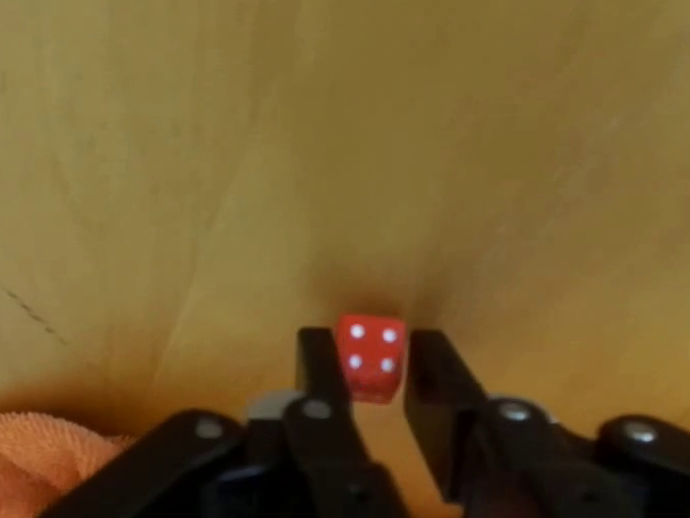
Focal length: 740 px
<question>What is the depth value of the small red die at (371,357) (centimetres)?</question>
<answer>Estimated at 16.6 cm.</answer>
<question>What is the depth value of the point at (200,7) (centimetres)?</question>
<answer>Estimated at 12.8 cm.</answer>
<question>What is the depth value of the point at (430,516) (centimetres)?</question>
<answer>Estimated at 24.1 cm.</answer>
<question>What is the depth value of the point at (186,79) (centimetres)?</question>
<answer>Estimated at 13.7 cm.</answer>
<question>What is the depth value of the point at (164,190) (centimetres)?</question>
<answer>Estimated at 15.5 cm.</answer>
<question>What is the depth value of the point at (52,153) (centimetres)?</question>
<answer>Estimated at 14.9 cm.</answer>
